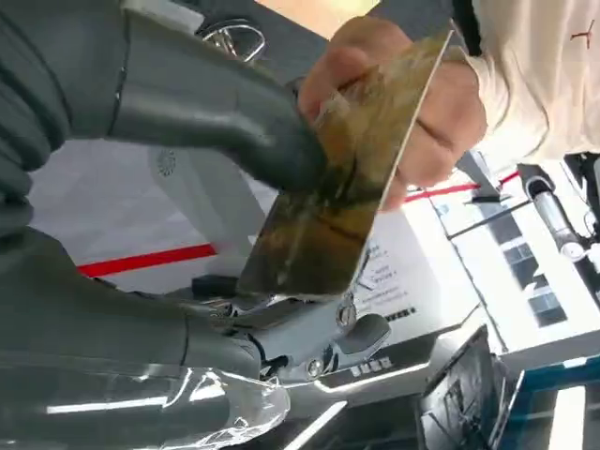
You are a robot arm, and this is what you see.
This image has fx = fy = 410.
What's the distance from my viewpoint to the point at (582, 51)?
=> It's about 60.6 cm away.
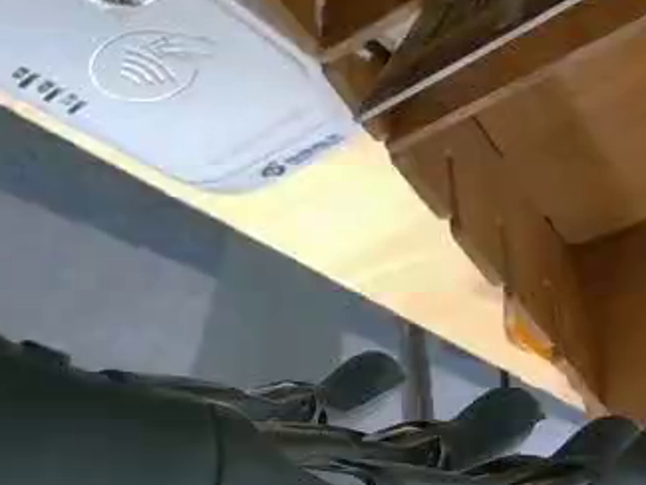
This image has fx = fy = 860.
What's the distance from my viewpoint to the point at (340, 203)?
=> It's about 38.9 cm away.
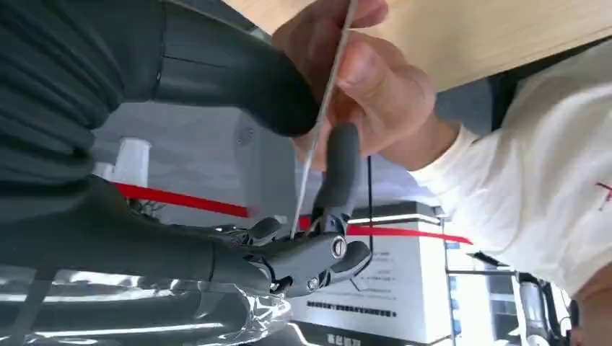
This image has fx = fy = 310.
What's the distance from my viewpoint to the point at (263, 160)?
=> It's about 120.7 cm away.
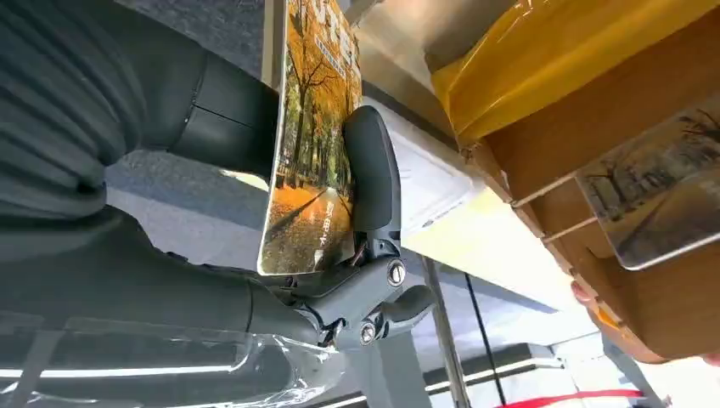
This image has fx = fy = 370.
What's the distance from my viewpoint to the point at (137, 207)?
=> It's about 135.3 cm away.
